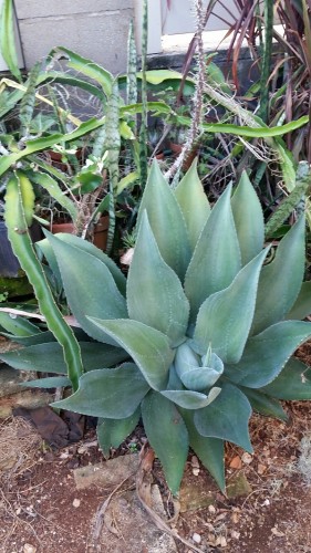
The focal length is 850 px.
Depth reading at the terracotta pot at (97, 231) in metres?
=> about 2.92 meters
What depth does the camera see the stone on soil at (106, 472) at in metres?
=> about 2.59 meters
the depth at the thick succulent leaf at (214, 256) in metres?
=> about 2.39 meters
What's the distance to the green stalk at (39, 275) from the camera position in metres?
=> about 2.50 meters
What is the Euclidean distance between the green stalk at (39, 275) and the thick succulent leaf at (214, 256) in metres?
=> about 0.52 meters
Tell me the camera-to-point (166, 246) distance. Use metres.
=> about 2.51 meters
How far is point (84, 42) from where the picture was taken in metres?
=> about 3.43 meters
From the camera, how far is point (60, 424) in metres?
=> about 2.69 meters
